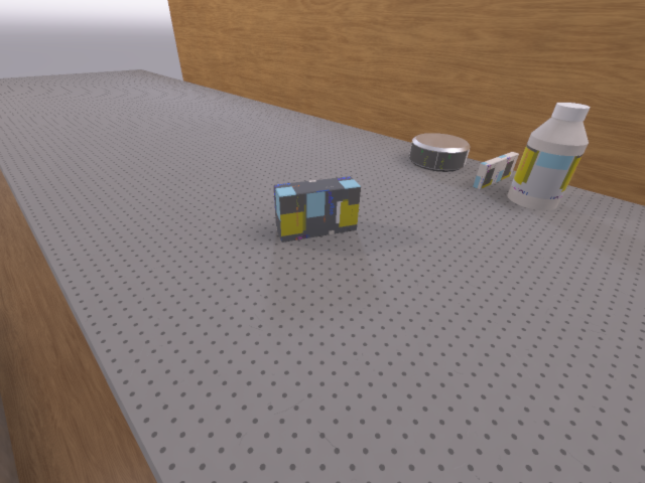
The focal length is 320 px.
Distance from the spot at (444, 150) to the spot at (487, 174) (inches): 2.8 in
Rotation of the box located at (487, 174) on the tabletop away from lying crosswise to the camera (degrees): 37 deg
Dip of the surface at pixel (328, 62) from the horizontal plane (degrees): 90 deg
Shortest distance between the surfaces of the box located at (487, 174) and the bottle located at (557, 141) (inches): 1.0 in
